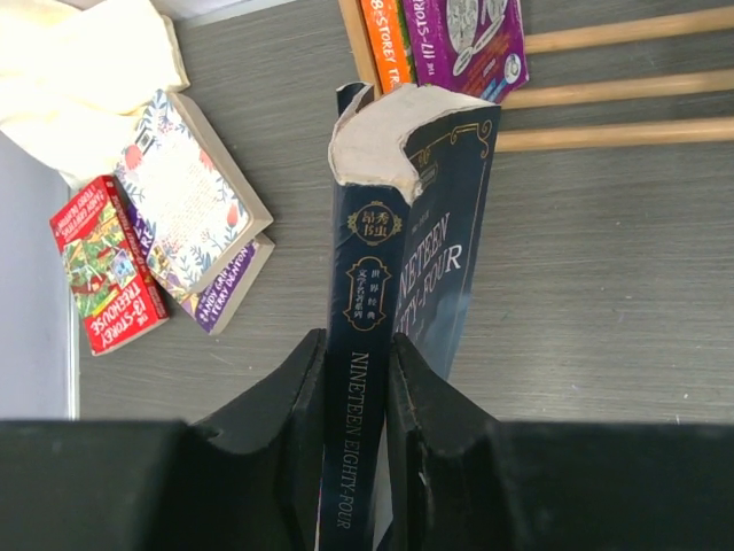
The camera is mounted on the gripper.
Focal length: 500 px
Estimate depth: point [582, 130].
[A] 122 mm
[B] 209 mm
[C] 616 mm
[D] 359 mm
D
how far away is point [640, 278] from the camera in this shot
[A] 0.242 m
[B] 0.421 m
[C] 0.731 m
B
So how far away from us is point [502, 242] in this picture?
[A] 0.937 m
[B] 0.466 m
B
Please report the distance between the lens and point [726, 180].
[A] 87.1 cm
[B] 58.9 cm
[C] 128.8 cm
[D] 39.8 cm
D
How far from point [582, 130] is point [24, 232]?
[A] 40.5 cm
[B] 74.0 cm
B
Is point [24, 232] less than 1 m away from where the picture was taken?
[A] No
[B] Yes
B
